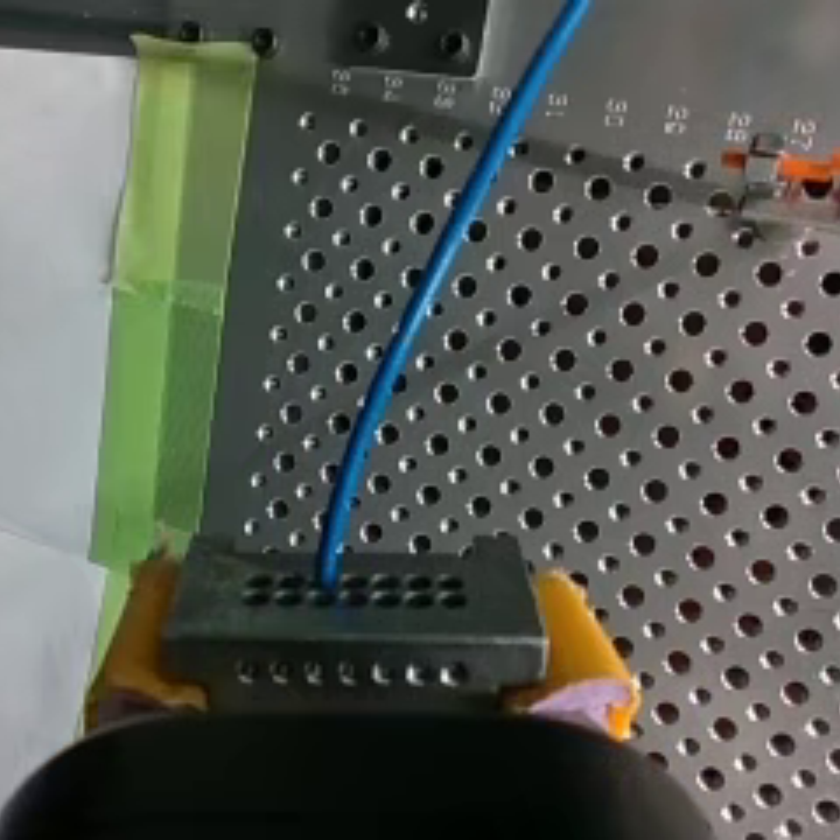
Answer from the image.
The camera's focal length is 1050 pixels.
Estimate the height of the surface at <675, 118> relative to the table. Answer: It's 0 millimeters up.
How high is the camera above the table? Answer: The camera is at 385 millimeters.
